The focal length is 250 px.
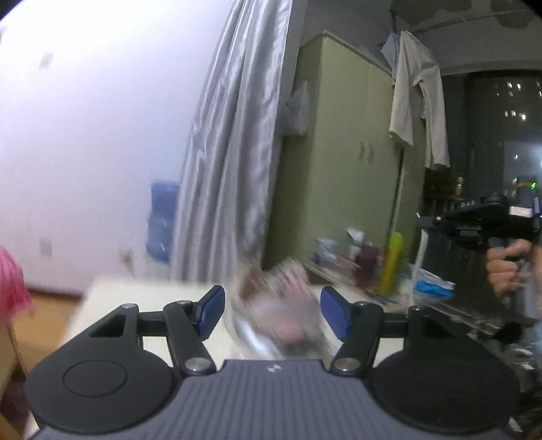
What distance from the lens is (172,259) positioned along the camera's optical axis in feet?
3.533

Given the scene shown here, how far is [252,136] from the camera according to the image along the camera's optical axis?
2.775ft

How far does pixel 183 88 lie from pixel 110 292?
124.2 centimetres

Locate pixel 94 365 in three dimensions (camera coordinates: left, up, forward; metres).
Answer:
(0.048, -0.036, 0.048)

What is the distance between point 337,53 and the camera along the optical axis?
3.580 ft

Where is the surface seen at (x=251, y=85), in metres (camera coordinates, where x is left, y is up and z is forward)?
(0.077, 0.545, 0.816)

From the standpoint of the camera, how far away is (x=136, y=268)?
1.279 metres

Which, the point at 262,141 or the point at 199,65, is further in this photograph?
the point at 199,65

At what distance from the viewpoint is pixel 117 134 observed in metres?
1.089

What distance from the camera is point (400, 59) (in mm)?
1207

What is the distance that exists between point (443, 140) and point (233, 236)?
1552mm

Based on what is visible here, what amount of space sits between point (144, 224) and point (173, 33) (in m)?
1.156

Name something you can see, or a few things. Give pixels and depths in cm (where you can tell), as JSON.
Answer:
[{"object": "yellow-green bottle", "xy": [393, 264], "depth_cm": 83.9}, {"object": "pale table", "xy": [142, 291], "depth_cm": 40.0}, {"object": "silver curtain", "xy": [230, 152], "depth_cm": 88.5}, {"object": "green cupboard", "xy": [339, 152], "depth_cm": 122.0}, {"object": "pale lace", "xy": [420, 261]}, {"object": "dark red cup", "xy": [368, 264], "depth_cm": 93.1}]

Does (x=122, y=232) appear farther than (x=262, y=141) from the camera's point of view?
Yes

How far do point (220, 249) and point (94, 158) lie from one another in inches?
34.46

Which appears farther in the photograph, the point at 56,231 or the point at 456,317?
the point at 456,317

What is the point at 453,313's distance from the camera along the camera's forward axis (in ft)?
5.180

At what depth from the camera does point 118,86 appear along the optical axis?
101.7 cm
